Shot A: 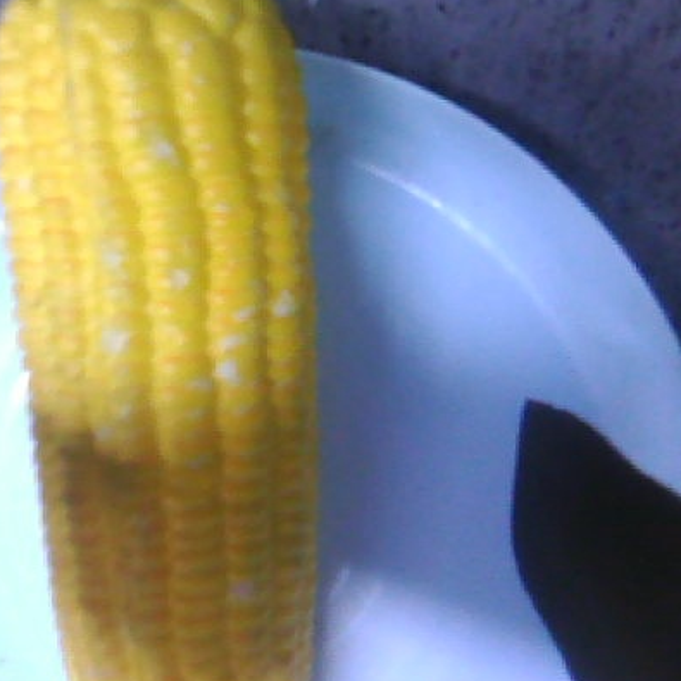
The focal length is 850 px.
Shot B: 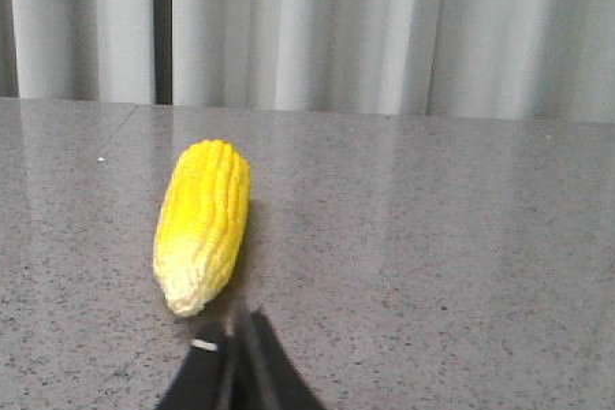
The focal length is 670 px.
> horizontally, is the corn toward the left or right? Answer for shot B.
left
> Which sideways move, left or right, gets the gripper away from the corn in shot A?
right
